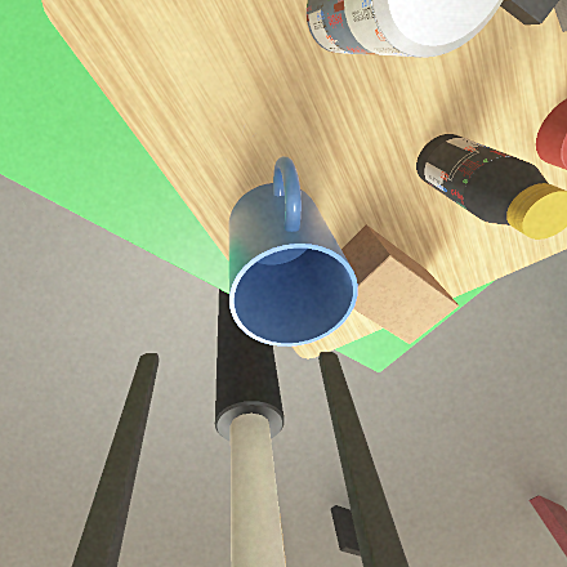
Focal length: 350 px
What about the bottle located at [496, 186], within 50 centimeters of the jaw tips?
Yes.
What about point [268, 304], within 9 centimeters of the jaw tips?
No.
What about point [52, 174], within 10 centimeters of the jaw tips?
No.
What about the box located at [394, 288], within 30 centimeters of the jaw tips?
Yes.
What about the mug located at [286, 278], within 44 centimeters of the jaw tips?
Yes.
